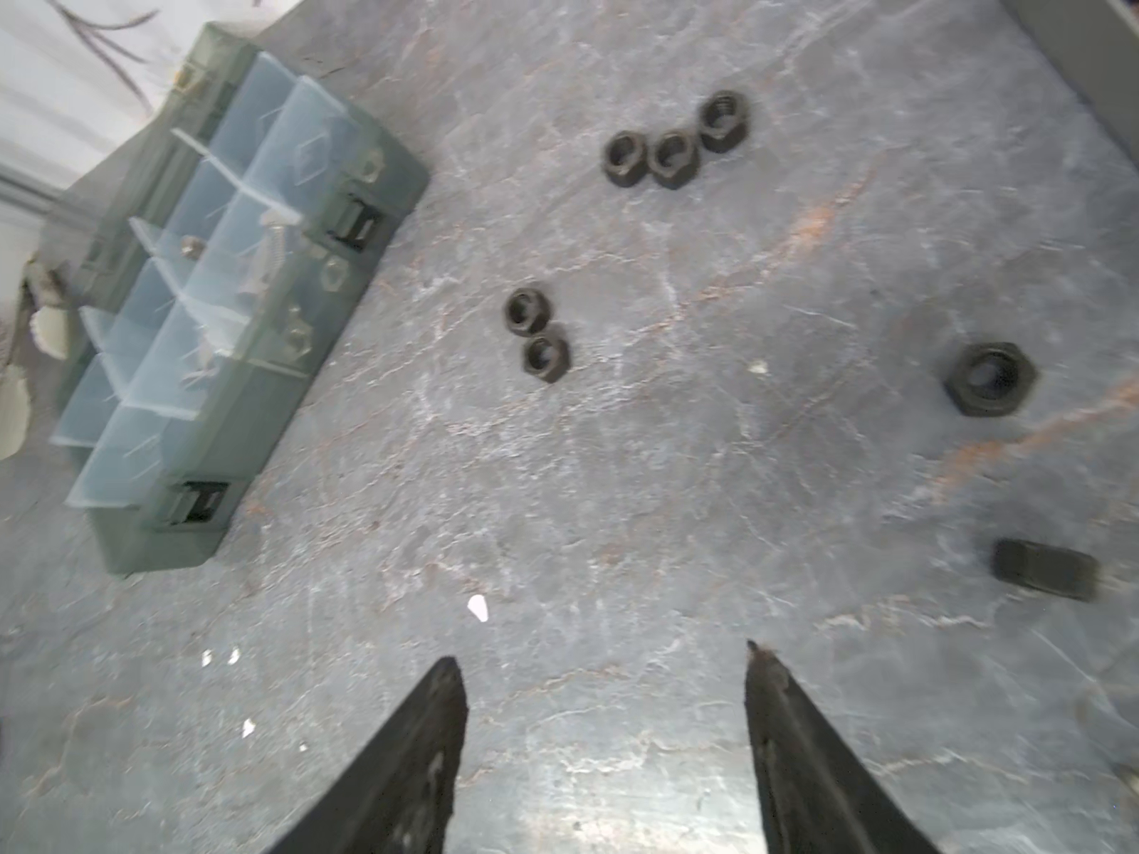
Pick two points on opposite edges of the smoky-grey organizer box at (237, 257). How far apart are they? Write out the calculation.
True span ≈ 29.6 cm
Opposite edges: (89, 514), (332, 95)
Apparent span = √((332 − 89)² + (514 − 95)²) = 484 px
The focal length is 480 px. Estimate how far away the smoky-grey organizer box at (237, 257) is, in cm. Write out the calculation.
Depth = focal length × true span / apparent span = 480 × 29.6 / 484 = 29.4 cm
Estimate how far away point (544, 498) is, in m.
0.225
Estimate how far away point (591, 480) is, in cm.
21.7
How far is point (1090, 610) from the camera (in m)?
0.140
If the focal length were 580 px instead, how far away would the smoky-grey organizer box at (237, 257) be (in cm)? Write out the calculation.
Depth = focal length × true span / apparent span = 580 × 29.6 / 484 = 35.5 cm
